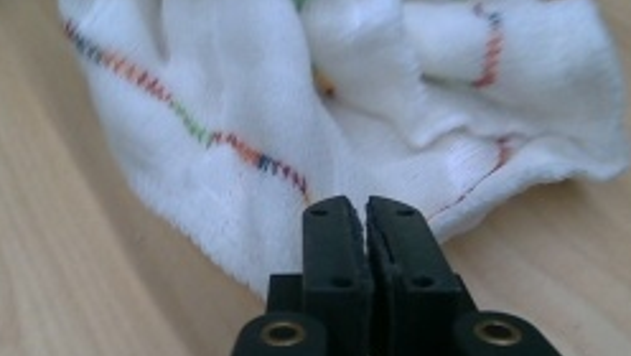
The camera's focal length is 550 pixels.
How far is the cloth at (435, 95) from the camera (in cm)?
13.1
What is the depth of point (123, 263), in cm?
14.7
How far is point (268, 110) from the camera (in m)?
0.114
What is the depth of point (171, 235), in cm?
15.0
